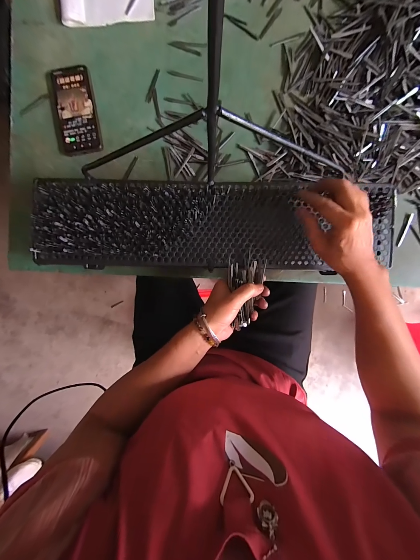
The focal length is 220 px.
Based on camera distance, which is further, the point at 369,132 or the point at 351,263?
the point at 369,132

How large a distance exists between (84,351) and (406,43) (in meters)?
1.45

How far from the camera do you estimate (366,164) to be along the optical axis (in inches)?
15.99

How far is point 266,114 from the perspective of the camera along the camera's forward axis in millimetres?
420

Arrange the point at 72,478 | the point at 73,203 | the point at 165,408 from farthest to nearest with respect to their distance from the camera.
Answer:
the point at 73,203 > the point at 165,408 > the point at 72,478

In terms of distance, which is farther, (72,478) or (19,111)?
(19,111)

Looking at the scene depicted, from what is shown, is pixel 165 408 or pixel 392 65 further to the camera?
pixel 392 65

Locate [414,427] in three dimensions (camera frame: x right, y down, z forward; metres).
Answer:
(0.259, 0.186, 0.273)

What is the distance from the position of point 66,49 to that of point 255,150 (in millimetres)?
419

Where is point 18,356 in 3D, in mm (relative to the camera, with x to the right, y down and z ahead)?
(-1021, 408, 1150)

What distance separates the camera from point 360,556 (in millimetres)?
159

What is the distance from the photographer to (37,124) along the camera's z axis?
1.387ft

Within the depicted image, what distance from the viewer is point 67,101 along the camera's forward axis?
0.42 meters

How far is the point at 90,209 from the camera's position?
346 mm

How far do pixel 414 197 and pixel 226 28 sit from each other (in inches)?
19.32

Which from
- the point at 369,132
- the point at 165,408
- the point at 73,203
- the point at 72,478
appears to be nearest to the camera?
the point at 72,478

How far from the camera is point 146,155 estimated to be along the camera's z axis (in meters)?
0.43

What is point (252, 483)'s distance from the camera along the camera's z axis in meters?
0.20

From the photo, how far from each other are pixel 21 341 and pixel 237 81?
1408 millimetres

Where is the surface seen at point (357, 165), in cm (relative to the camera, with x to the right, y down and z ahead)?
(27.6, -21.4, 40.4)

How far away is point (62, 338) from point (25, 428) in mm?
575

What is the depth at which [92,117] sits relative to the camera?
0.42m

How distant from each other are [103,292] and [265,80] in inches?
39.25
